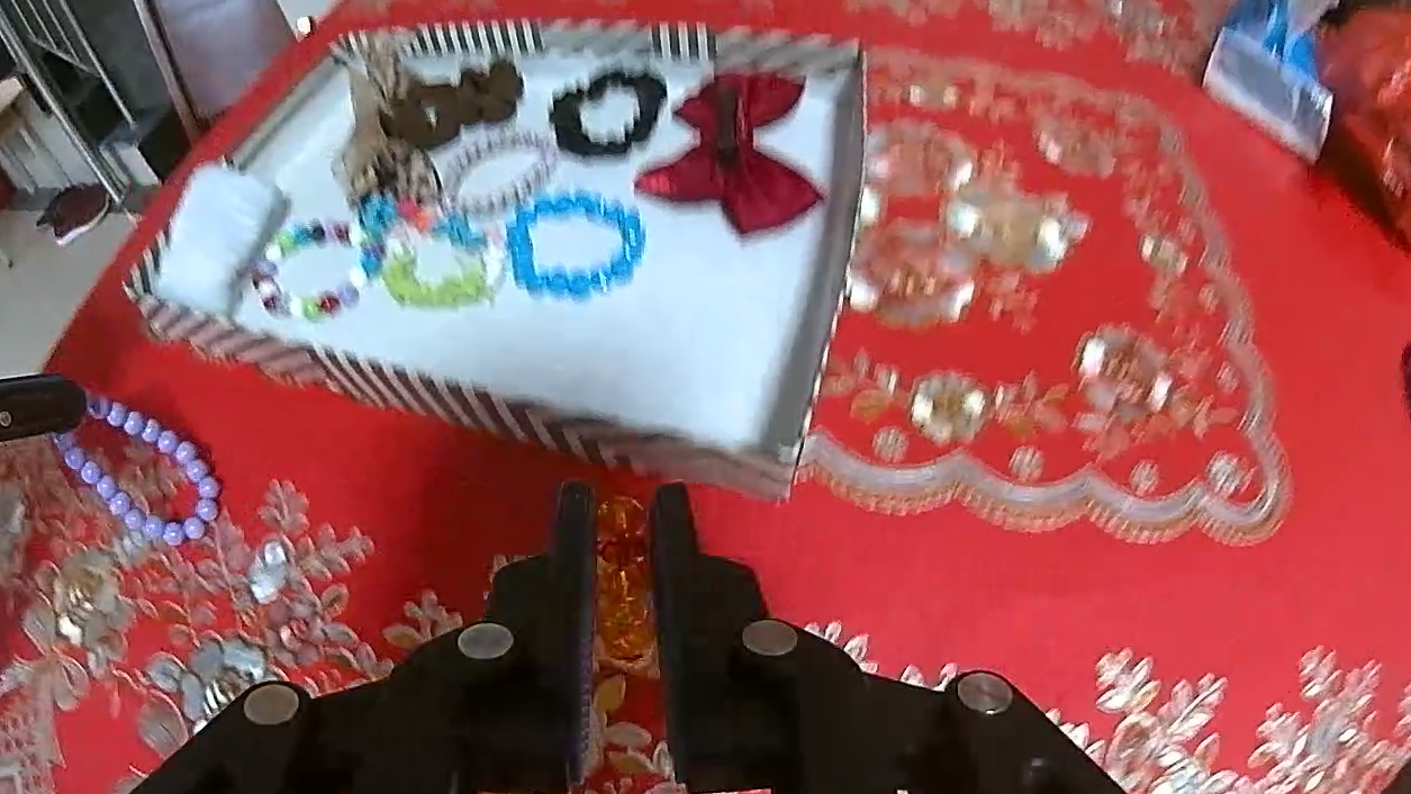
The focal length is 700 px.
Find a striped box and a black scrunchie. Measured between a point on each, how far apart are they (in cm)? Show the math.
Striped box: pixel (741, 50), depth: about 33.2 cm
Black scrunchie: pixel (566, 116), depth: about 34.8 cm
Offset in the image plane: about 9.6 cm
Depth offset = 34.8 - 33.2 = 1.6 cm
Total distance = sqrt(offset in the image plane^2 + depth offset^2) = sqrt(9.6^2 + 1.6^2) = 9.7 cm
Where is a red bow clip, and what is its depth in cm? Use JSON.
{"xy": [759, 192], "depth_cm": 28.8}
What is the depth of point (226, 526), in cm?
24.4
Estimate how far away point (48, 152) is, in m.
1.90
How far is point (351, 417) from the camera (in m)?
0.27
